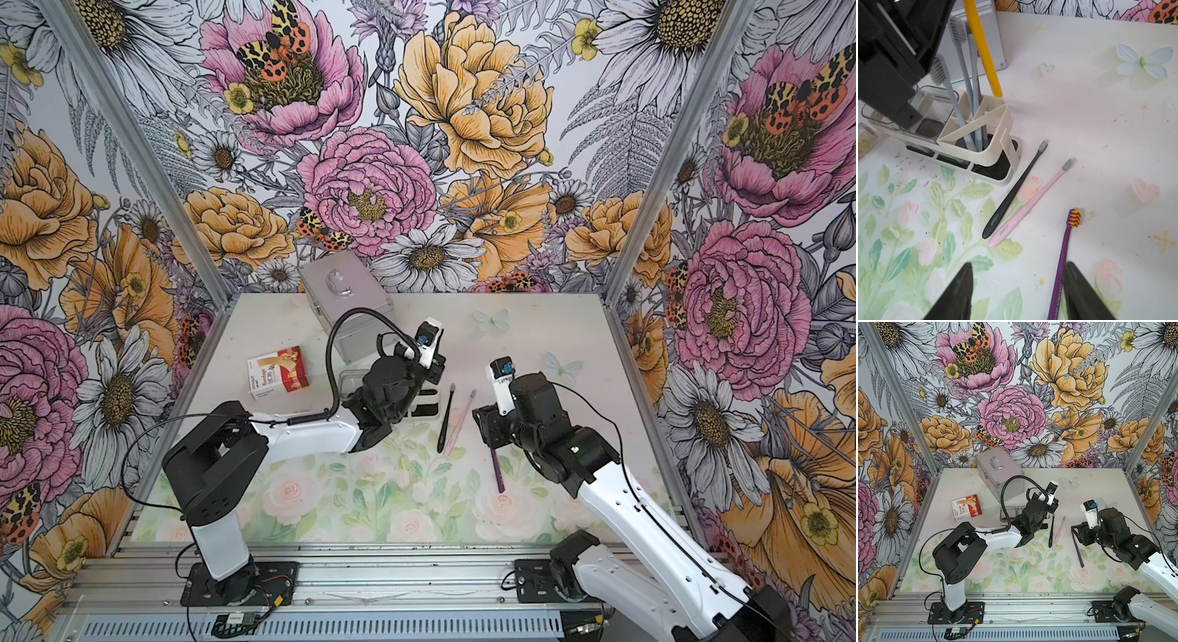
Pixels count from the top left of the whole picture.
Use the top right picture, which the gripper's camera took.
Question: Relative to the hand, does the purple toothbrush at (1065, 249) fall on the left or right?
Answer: right

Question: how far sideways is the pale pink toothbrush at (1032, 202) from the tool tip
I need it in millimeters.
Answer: 22 to the right

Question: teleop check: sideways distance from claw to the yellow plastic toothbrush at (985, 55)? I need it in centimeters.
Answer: 3.1 to the left

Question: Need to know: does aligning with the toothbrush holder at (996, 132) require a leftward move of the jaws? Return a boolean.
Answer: true

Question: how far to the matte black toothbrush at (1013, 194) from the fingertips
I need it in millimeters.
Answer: 205

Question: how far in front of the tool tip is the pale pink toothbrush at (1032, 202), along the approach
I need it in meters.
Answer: 0.176

